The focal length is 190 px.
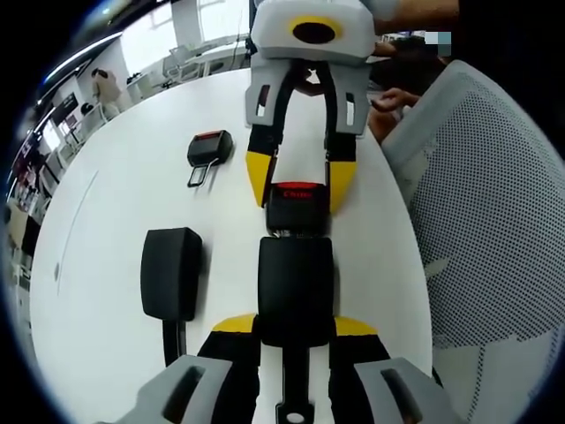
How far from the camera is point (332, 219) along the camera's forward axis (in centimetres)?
17.4

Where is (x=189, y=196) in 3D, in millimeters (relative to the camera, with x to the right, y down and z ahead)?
(-115, -33, 189)

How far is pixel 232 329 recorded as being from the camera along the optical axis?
0.08m

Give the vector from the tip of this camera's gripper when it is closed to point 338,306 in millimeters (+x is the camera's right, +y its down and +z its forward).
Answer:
(35, 7, 22)

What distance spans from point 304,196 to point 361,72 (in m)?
0.12

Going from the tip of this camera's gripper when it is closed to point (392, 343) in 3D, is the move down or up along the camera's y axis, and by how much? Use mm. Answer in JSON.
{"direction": "down", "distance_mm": 42}

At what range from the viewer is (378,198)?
0.613ft

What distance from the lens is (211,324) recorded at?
12.9 cm

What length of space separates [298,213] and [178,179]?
0.16m

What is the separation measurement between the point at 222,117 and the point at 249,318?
0.31m

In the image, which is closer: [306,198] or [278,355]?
[278,355]

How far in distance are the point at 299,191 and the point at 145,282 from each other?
15.8 centimetres

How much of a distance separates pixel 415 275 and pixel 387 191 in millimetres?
98

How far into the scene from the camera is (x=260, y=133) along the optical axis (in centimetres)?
14.3

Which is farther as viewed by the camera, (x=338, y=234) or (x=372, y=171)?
(x=372, y=171)

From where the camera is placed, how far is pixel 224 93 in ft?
1.09

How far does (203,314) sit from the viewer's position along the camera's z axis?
133 mm

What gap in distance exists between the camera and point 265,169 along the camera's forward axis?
0.15 m

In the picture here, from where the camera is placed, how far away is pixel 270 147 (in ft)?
0.48

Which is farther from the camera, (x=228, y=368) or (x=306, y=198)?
(x=306, y=198)

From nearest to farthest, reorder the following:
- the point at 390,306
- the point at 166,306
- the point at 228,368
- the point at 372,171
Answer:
the point at 228,368 < the point at 166,306 < the point at 390,306 < the point at 372,171

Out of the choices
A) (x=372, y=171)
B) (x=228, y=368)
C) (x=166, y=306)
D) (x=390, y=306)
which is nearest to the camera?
(x=228, y=368)

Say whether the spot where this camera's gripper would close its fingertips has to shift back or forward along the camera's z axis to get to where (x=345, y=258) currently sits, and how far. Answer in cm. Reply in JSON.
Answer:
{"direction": "forward", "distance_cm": 4.1}

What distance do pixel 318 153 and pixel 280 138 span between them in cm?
8.1

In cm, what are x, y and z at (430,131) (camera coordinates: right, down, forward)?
(17.3, -11.7, 16.2)

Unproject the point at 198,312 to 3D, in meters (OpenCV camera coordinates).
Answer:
(-0.079, 0.074, 0.133)

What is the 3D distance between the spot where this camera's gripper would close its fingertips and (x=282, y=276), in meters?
0.03
